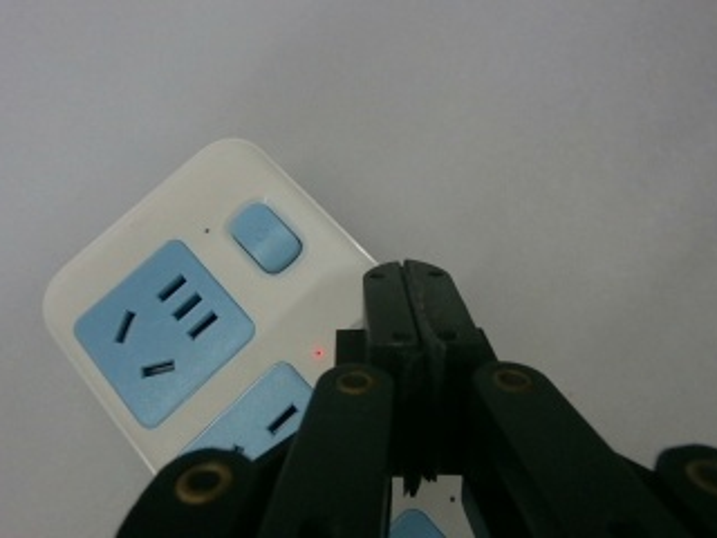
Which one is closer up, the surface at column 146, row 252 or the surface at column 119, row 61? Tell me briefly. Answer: The surface at column 146, row 252 is in front.
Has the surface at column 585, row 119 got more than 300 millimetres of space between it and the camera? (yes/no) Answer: no
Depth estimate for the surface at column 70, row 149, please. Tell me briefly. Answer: Maybe 169 millimetres.
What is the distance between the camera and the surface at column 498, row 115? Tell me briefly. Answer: Roughly 160 millimetres from the viewpoint.
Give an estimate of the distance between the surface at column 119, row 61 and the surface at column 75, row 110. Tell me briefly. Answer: Looks like 24 millimetres.
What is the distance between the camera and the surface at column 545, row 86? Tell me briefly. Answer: 162 millimetres from the camera.
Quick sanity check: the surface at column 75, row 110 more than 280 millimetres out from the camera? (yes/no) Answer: no
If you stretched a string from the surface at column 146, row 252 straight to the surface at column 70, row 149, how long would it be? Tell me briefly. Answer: Looks like 75 millimetres.
